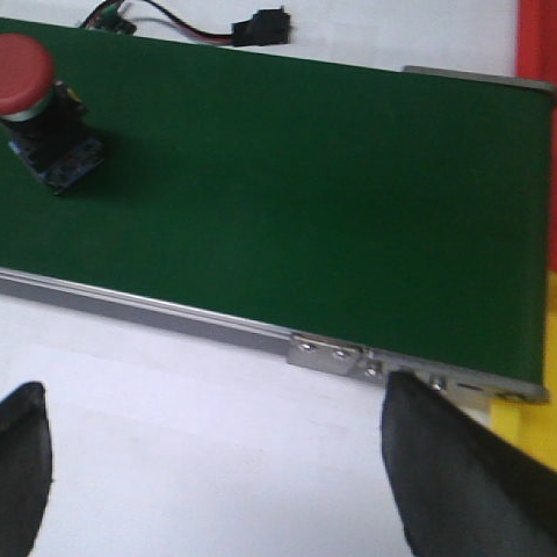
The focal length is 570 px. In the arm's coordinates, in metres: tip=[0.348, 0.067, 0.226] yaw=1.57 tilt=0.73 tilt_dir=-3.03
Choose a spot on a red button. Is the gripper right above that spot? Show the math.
Red button: at (8, 72)
Spot straight below the gripper: (267, 462)
Gap right in the image ≈ -0.088 m
Gap up in the image ≈ 0.139 m
Image right, in the arm's axes = (cos(yaw), sin(yaw)) = (cos(1.57), sin(1.57)) = (0.001, 1.000)
Image up, in the arm's axes = (-sin(yaw), cos(yaw)) = (-1.000, 0.001)
Move = gap right · image right + gap up · image up = -0.088 · (0.001, 1.000) + 0.139 · (-1.000, 0.001) = (-0.139, -0.088) m
Goal = tip + move = (0.348, 0.067) + (-0.139, -0.088) = (0.209, -0.021) m
Distance to move = √((-0.139)² + (-0.088)²) = 0.165 m
Lined up (within 0.02 m)? 0.165 ≥ 0.02, so no
